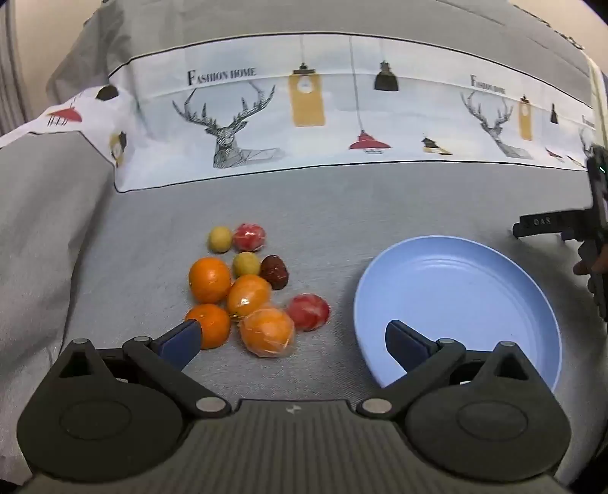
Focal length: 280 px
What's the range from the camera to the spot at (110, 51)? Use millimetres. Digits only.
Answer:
366
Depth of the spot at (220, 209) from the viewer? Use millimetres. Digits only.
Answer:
348
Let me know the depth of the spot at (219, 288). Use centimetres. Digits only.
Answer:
21.7
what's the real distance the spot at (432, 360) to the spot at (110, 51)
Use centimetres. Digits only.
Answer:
67.8
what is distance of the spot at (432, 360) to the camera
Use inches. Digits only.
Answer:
3.1
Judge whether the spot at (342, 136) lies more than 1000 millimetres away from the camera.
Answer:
No.
